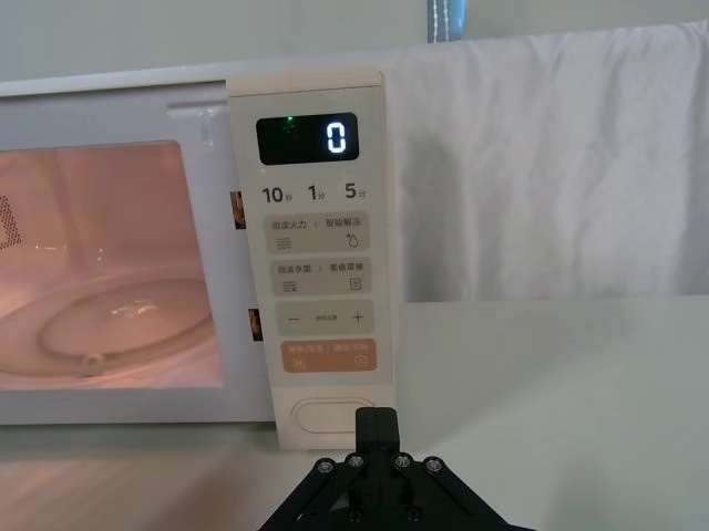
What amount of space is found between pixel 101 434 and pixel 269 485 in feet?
0.501

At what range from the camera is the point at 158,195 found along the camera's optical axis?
54.5cm

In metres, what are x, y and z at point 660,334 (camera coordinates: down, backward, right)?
(0.067, -0.436, 0.310)

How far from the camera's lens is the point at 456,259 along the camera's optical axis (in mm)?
610

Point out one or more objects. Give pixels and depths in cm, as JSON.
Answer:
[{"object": "button", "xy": [337, 414], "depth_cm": 28.7}]

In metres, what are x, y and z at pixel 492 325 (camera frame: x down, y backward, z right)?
(0.063, -0.474, 0.151)

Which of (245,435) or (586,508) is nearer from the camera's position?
(586,508)

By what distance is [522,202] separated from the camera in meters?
0.577

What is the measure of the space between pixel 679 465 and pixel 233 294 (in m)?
0.312

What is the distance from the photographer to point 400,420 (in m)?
0.342

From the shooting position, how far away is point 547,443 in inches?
12.30

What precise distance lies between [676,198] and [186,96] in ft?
1.984

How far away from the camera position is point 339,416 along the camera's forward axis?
0.288 meters

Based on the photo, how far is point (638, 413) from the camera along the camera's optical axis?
33.5 cm

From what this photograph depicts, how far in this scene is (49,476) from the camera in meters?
0.305

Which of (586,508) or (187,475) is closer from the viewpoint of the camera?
(586,508)

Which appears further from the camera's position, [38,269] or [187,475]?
[38,269]

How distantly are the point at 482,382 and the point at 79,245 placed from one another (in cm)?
50.4
